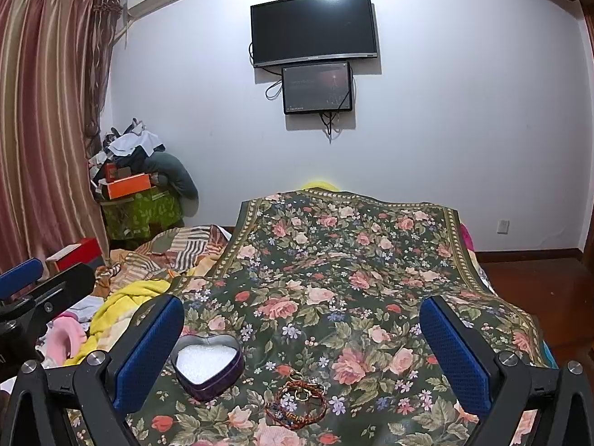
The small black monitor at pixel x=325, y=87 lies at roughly 56.9 inches from the camera.
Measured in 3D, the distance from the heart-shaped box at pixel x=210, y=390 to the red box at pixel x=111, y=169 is 68.7 inches.
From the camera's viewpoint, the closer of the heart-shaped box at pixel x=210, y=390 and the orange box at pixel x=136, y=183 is the heart-shaped box.
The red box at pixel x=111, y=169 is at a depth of 59.5 inches.
